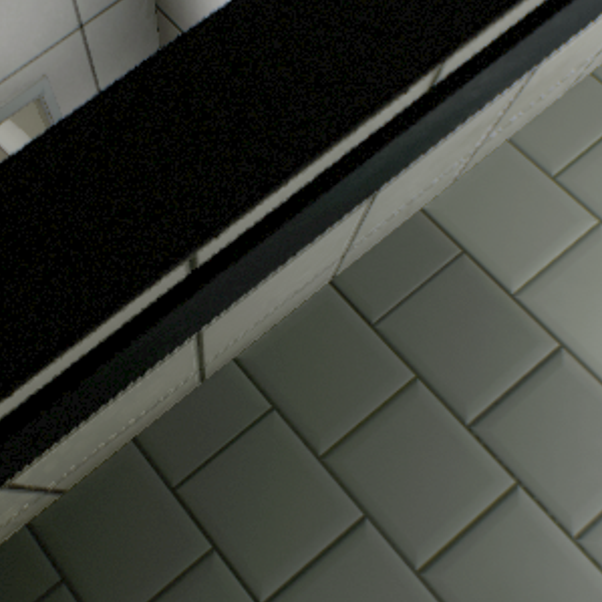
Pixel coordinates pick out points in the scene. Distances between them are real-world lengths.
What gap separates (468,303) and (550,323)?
0.16 metres

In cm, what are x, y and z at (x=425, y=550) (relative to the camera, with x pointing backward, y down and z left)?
(-121, 44, -21)

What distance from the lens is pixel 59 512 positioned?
1.13 meters

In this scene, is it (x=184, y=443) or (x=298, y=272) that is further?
(x=184, y=443)

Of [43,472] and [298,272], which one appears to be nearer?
[43,472]

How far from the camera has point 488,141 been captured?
134cm

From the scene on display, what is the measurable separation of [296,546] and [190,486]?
218 mm

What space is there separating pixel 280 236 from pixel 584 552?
892 millimetres

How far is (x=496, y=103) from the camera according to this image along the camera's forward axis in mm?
1096

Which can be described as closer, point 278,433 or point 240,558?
point 240,558

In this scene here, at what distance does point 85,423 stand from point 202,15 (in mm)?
4550

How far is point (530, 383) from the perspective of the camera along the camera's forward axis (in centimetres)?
133

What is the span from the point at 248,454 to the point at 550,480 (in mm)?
541

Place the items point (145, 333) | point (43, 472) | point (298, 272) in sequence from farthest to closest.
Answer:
point (298, 272)
point (43, 472)
point (145, 333)

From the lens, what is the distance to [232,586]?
1139mm

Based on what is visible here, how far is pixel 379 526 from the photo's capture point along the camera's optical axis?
3.97 feet

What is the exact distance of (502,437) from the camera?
129 centimetres

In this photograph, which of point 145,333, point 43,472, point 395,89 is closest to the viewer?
point 145,333

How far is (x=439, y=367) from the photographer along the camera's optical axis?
1.32 meters

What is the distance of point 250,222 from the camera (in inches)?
26.3

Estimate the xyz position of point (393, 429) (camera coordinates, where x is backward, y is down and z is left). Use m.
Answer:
(-1.27, 0.24, -0.16)

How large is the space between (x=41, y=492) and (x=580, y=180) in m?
1.23

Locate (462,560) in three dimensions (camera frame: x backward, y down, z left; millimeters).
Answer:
(-1212, 458, -266)
